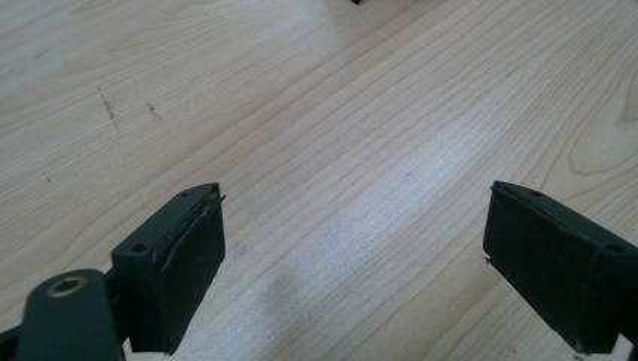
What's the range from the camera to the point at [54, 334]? 4.9 centimetres
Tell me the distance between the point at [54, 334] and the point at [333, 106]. 15.1 centimetres
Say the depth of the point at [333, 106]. 17.7 centimetres
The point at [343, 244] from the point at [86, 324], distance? 10.6 centimetres
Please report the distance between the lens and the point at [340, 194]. 15.5 centimetres
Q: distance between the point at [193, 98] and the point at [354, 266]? 13.0 centimetres
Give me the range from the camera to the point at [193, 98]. 18.7 centimetres
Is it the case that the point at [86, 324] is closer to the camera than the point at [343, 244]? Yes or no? yes
